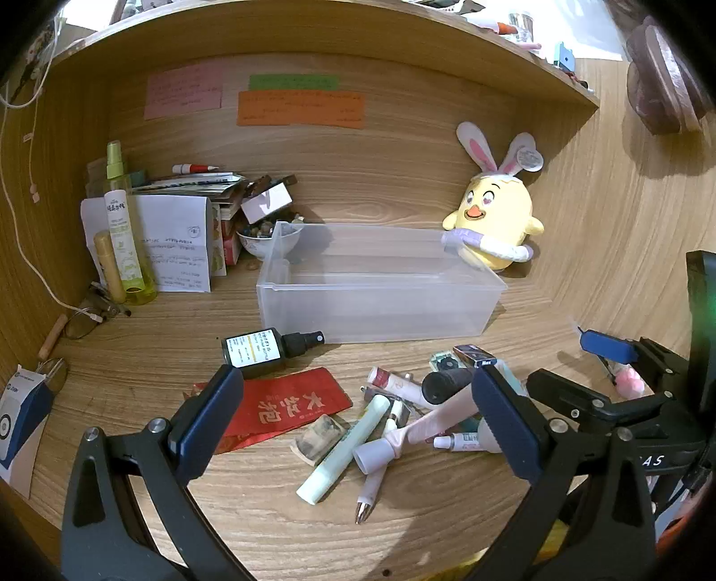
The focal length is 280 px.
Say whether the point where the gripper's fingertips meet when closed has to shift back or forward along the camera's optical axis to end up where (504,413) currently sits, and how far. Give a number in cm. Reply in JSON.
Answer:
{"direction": "back", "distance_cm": 5.4}

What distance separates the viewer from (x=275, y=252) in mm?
303

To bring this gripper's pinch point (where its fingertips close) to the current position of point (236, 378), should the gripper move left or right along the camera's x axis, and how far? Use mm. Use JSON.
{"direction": "left", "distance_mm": 47}

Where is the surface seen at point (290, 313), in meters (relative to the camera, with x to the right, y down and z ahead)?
(-0.062, 0.022, 0.247)

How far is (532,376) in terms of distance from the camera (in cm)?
13.1

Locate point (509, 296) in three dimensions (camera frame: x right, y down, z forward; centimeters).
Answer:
(24.9, 1.1, 40.4)

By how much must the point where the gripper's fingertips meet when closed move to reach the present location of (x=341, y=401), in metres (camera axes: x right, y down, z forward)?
(-0.014, 0.061, 0.091)

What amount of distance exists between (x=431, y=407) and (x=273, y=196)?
0.342 m

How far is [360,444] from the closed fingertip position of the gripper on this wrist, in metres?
0.093

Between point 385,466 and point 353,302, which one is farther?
point 353,302

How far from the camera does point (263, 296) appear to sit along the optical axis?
0.751 ft

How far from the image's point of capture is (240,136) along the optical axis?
1.217ft

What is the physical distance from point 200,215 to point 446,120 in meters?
0.441

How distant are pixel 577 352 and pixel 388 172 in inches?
16.99

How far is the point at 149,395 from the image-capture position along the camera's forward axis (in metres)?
0.189

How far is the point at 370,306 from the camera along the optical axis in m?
0.258

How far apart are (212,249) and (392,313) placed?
267 mm

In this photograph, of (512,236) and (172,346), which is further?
(512,236)

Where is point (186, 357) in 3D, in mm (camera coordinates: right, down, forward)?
(-176, 70, 238)

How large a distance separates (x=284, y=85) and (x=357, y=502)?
1.721 ft

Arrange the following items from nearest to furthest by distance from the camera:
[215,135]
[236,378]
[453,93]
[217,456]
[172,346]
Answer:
1. [236,378]
2. [217,456]
3. [172,346]
4. [215,135]
5. [453,93]

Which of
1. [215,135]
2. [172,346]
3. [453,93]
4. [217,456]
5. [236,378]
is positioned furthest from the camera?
[453,93]

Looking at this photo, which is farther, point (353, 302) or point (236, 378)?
point (353, 302)

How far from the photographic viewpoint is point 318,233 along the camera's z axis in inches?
14.59

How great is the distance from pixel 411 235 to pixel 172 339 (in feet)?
1.134

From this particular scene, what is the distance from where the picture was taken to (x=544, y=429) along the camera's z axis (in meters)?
0.060

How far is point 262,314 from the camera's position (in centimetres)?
24.0
